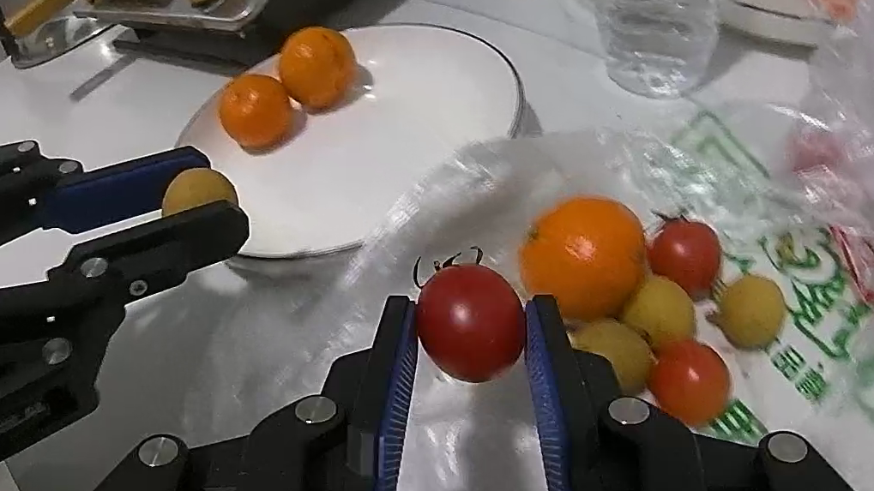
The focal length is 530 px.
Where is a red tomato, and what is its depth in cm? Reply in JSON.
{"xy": [468, 316], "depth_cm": 11.0}
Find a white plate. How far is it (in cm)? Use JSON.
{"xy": [430, 92], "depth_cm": 28.2}
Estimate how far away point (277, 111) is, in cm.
25.8
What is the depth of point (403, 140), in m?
0.260
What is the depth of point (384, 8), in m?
0.403
